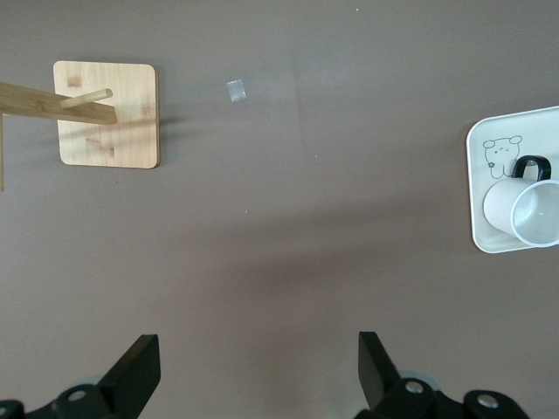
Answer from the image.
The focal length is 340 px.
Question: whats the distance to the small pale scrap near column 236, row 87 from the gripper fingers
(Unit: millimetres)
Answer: The distance separating the small pale scrap near column 236, row 87 from the fingertips is 449 mm.

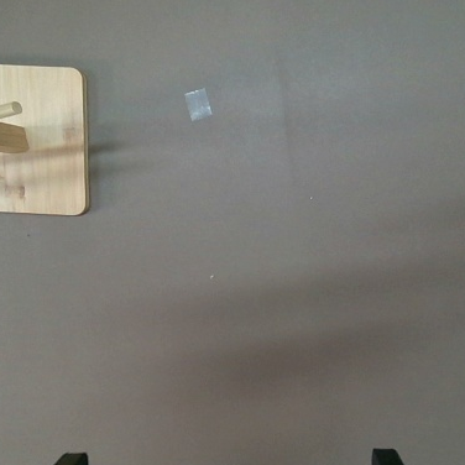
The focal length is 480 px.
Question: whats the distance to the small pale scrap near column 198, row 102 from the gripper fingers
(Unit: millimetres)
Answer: The distance separating the small pale scrap near column 198, row 102 from the fingertips is 449 mm.

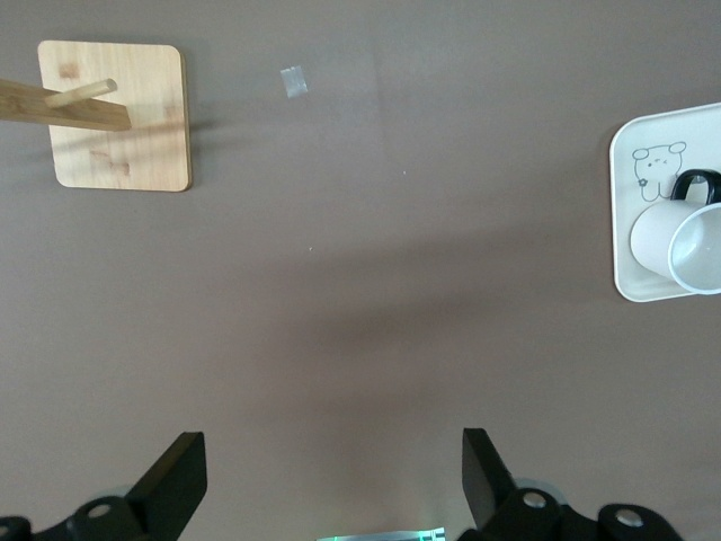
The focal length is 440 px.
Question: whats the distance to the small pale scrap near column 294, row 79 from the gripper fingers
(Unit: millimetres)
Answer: The distance separating the small pale scrap near column 294, row 79 from the fingertips is 439 mm.

